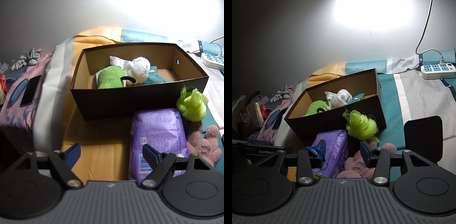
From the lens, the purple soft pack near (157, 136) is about 22 centimeters away.
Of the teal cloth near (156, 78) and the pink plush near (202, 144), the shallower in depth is the pink plush.
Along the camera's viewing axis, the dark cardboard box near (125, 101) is 26 centimeters out.
